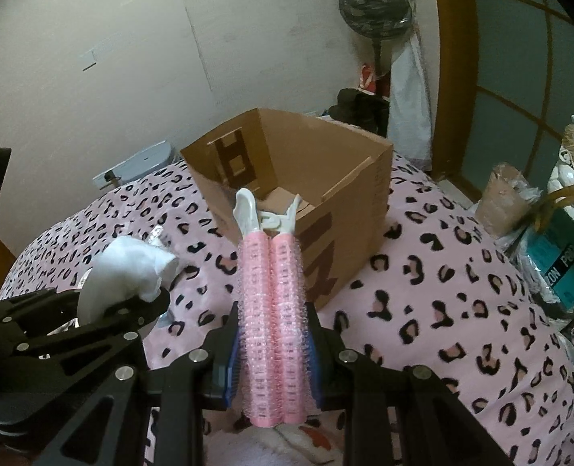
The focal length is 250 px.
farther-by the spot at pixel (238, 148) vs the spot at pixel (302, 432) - 16.7 centimeters
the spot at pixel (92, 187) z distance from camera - 112.3 centimeters
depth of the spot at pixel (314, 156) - 32.6 centimeters
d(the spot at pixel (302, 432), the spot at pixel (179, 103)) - 133.8 centimeters
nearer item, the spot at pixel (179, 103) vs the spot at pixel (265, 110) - the spot at pixel (265, 110)
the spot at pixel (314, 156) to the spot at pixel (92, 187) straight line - 143.7 centimeters
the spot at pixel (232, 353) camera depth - 7.7 centimeters
